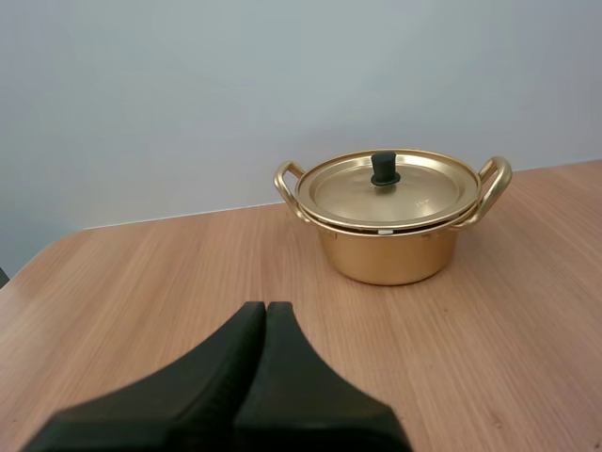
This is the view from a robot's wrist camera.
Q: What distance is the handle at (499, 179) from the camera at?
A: 29.2 cm
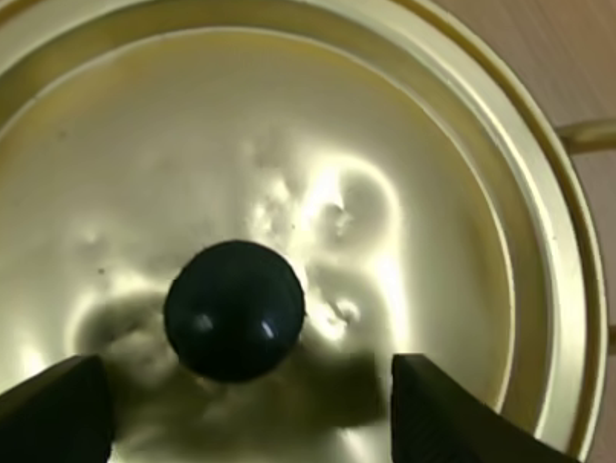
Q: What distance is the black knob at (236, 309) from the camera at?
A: 11.5 cm
